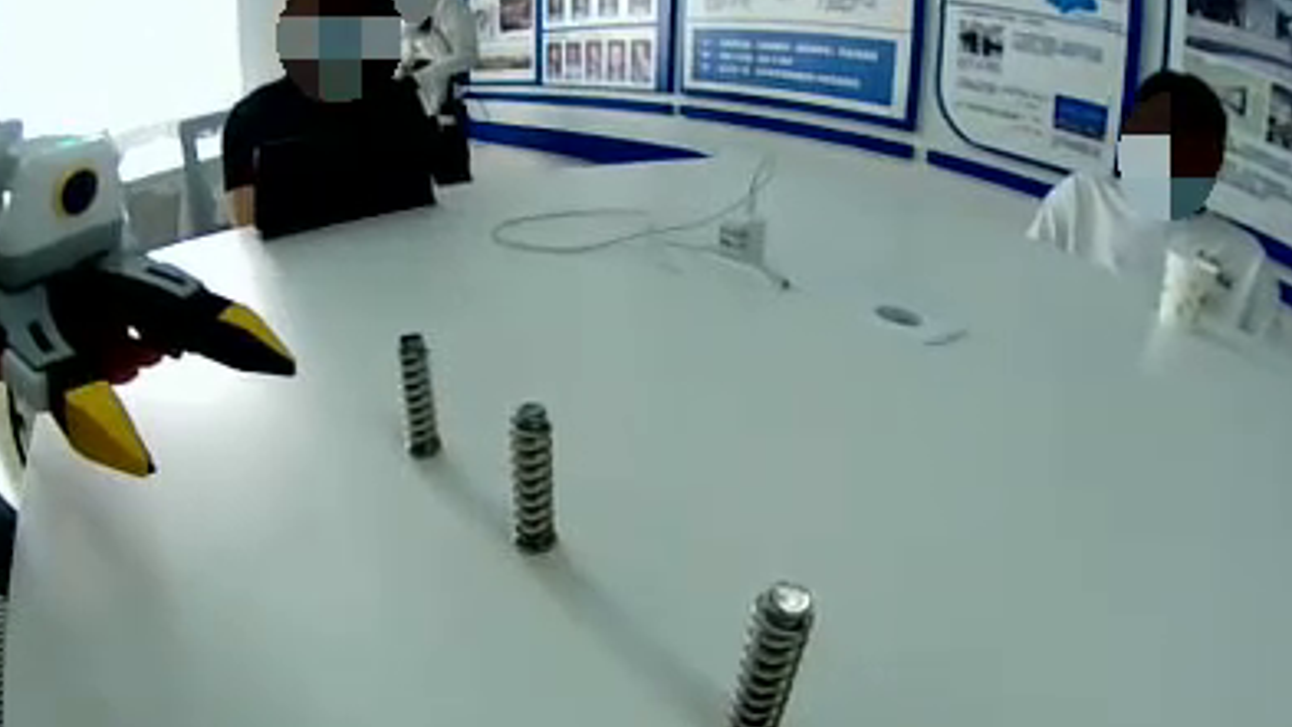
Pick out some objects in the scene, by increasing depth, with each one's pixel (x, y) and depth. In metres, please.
- metal spring: [530, 429], 0.236 m
- metal spring: [412, 350], 0.294 m
- white power adapter: [741, 238], 0.580 m

